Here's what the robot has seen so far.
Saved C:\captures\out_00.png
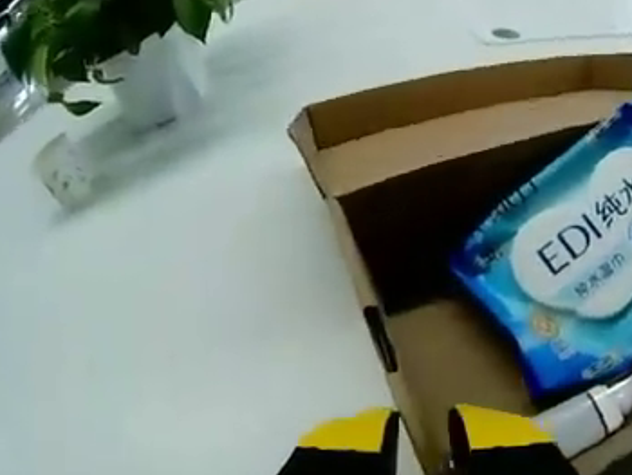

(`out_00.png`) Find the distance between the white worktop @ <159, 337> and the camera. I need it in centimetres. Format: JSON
{"estimate_cm": 28.0}
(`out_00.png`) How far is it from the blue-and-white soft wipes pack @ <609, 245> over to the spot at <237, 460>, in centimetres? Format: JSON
{"estimate_cm": 24.6}
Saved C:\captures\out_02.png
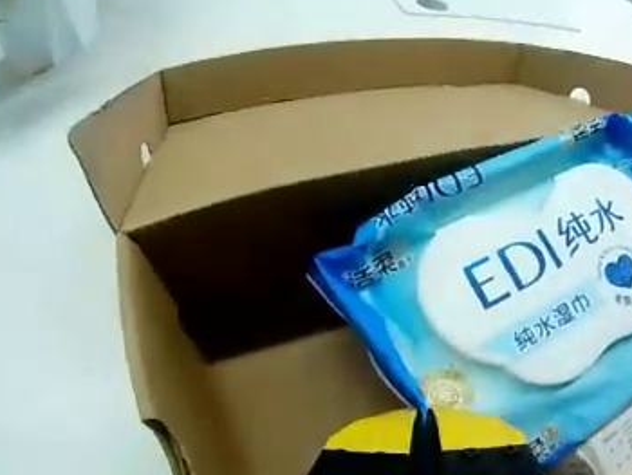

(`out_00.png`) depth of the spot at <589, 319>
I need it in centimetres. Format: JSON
{"estimate_cm": 14.6}
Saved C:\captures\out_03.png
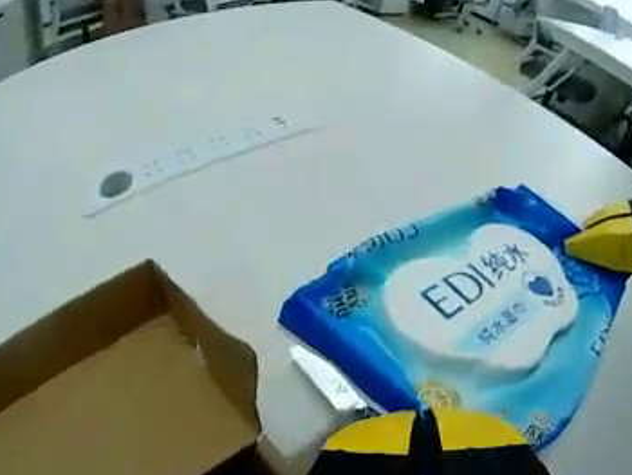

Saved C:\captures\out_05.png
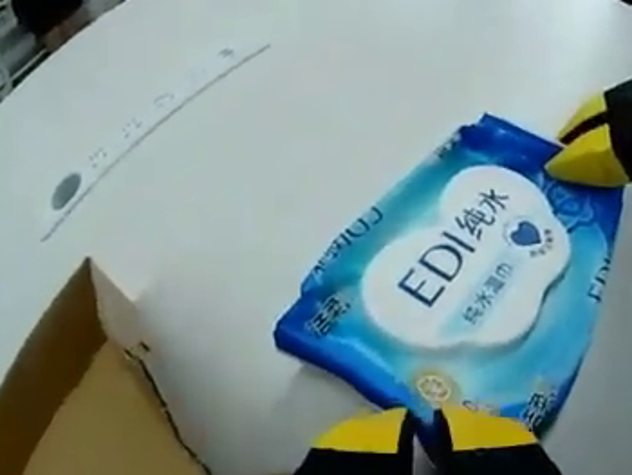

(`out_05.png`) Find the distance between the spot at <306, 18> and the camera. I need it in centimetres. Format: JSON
{"estimate_cm": 38.6}
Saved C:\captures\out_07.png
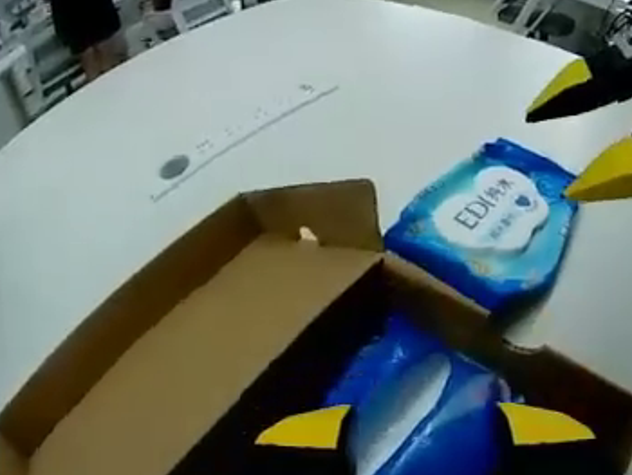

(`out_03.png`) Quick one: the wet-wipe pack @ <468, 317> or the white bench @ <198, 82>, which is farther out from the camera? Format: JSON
{"estimate": "white bench"}
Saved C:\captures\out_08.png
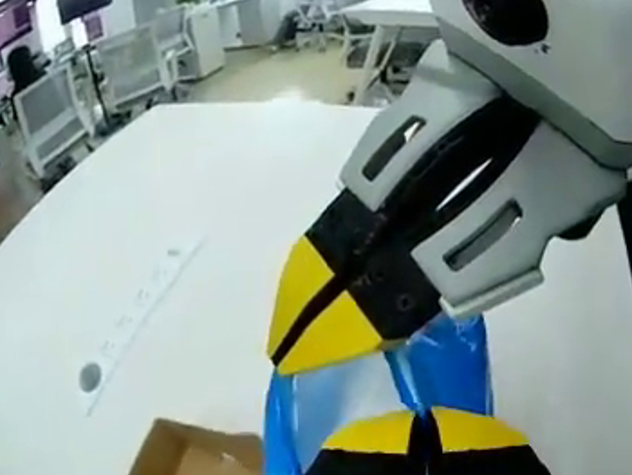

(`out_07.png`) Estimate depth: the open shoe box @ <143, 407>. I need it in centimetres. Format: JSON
{"estimate_cm": 18.6}
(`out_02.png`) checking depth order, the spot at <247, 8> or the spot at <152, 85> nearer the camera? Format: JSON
{"estimate": "spot at <152, 85>"}
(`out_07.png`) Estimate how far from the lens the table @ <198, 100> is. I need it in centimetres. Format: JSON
{"estimate_cm": 54.4}
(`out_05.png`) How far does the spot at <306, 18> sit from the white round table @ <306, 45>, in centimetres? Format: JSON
{"estimate_cm": 7.1}
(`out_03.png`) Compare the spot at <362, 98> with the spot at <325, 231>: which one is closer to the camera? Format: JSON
{"estimate": "spot at <325, 231>"}
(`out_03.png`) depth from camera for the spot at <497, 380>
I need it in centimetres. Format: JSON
{"estimate_cm": 12.7}
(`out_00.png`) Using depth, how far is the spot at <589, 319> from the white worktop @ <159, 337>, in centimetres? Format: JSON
{"estimate_cm": 29.2}
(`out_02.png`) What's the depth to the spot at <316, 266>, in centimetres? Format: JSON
{"estimate_cm": 13.3}
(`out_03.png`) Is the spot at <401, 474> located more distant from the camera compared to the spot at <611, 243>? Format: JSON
{"estimate": false}
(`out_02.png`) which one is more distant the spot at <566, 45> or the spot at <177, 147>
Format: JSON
{"estimate": "spot at <566, 45>"}
